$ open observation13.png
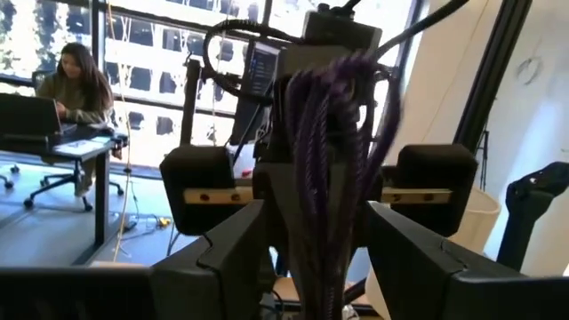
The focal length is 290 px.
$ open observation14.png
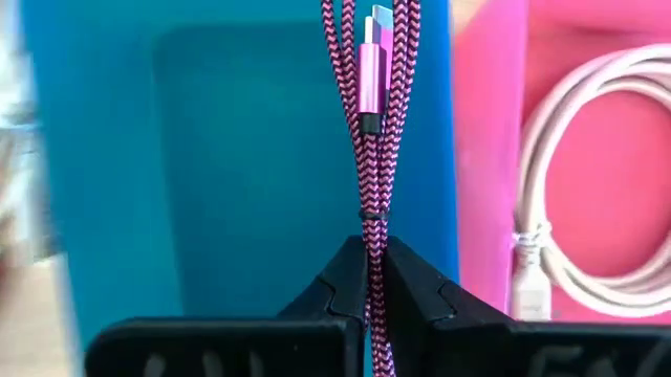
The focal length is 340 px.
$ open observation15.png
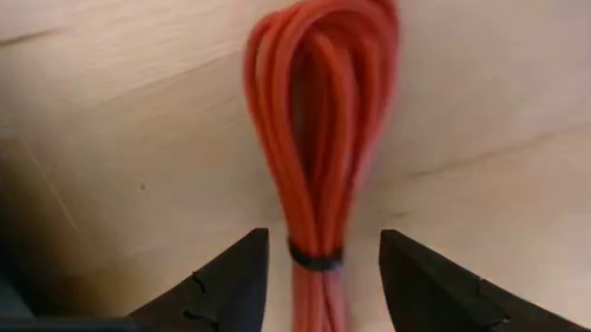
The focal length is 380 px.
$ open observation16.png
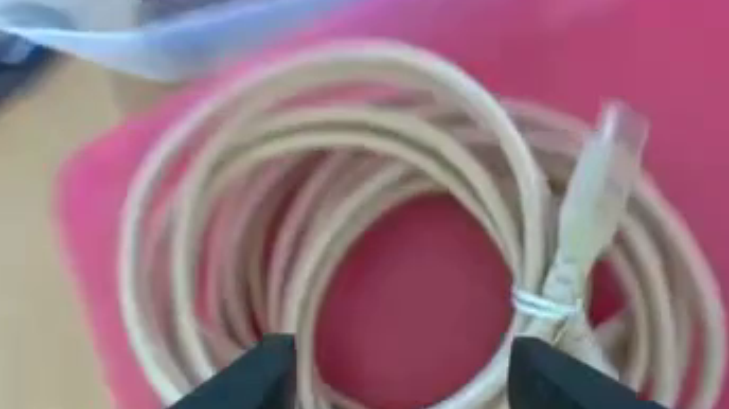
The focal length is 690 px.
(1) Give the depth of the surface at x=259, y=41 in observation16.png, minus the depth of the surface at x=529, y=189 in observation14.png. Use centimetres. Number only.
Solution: 12
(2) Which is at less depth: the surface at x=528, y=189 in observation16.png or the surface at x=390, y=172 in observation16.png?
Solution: surface at x=528, y=189 in observation16.png
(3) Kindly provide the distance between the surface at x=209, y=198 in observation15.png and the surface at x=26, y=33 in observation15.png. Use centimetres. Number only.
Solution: 7
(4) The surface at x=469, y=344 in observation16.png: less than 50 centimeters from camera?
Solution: yep
